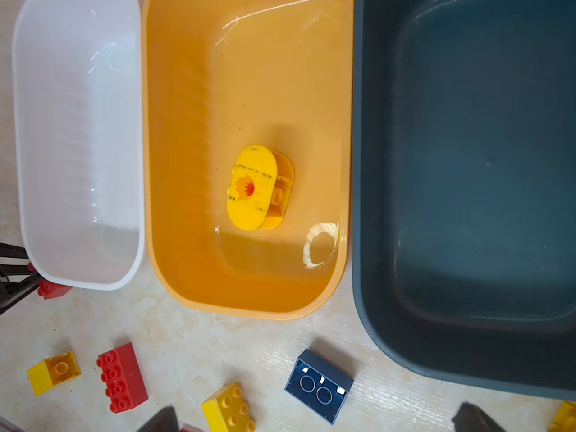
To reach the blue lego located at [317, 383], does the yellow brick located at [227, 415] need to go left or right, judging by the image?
Right.

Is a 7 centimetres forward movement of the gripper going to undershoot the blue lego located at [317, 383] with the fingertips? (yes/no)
Yes.

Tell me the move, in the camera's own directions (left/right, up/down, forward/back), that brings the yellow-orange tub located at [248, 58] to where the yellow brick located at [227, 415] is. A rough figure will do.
Left: 2 centimetres, down: 30 centimetres and forward: 1 centimetre.

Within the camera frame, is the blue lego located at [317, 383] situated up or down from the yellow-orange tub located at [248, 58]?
Down.

